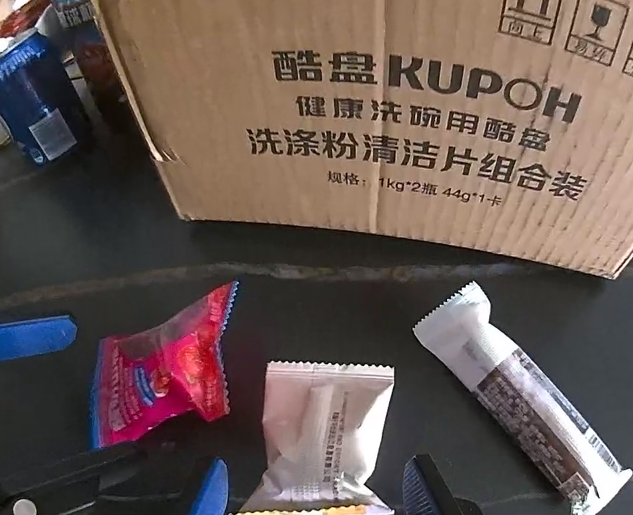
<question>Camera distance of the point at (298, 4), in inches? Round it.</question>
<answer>Roughly 4 in.</answer>
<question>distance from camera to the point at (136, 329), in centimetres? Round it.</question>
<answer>Close to 18 cm.</answer>
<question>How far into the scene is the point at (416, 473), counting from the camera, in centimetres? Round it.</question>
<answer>The point at (416, 473) sits about 10 cm away.</answer>
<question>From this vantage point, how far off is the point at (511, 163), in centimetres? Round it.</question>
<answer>Its depth is about 14 cm.</answer>
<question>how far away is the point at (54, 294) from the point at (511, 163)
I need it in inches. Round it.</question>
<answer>Best guess: 9 in.</answer>
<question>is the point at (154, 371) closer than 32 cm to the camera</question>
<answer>Yep.</answer>
